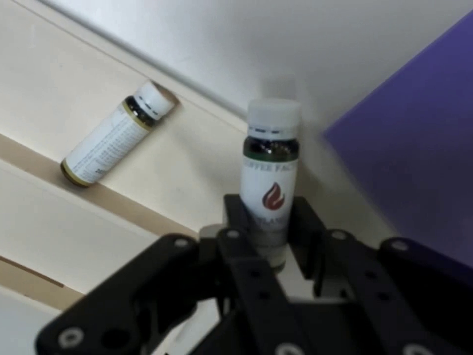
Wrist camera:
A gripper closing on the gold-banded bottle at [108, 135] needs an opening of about 0.025 metres.
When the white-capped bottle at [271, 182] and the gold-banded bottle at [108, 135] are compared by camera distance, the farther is the gold-banded bottle.
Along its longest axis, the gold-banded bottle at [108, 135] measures 0.082 metres.
